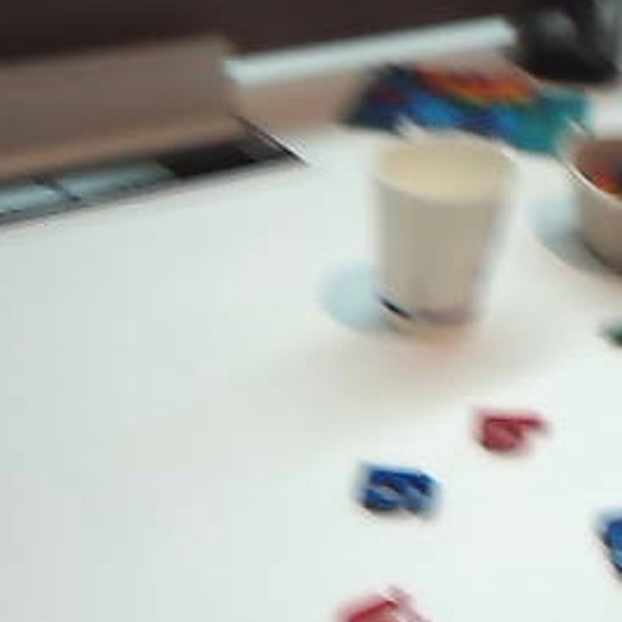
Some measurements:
Tell me how wide the paper cup is. Give it in millimeters. Number only.
55

Tell me the actual length of the paper cup. Give it in millimeters. Number only.
96

the depth at the paper cup in millimeters? Number only.
510

